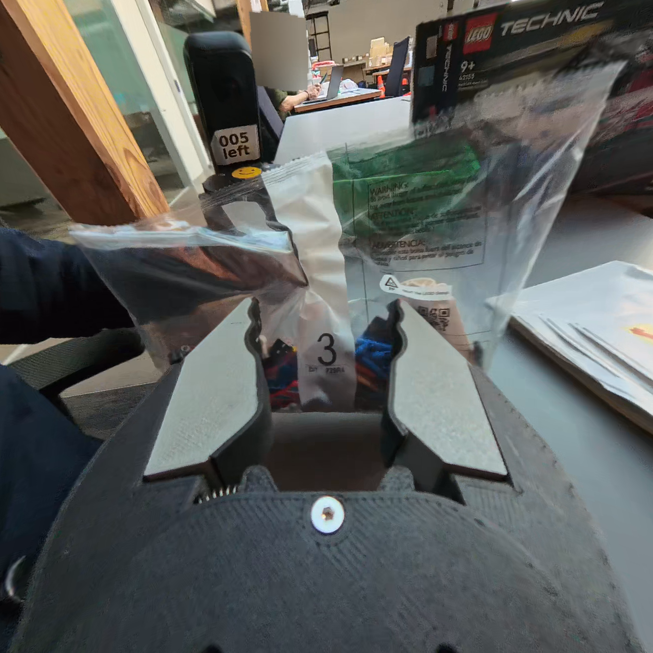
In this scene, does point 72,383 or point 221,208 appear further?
point 72,383

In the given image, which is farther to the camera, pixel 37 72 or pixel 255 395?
pixel 37 72

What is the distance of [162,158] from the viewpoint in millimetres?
3858

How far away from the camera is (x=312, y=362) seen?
153mm

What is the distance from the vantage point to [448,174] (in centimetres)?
11.9

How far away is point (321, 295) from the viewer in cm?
14.7

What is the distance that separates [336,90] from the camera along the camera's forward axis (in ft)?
7.666

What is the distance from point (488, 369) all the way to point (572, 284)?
0.177 m

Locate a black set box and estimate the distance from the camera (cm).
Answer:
[512,63], 43.6 cm

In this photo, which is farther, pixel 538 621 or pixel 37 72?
pixel 37 72

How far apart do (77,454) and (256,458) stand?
0.291 m

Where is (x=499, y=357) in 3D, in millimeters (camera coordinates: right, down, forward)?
(172, 31, 272)

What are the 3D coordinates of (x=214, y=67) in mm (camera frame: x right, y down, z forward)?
(-73, -169, 179)

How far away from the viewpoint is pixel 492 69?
0.450 meters

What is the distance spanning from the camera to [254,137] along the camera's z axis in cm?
22.9

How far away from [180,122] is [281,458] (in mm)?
5462

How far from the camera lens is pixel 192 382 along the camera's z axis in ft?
0.273

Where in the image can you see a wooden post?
(70, 123)

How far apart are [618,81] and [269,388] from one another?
0.652 metres
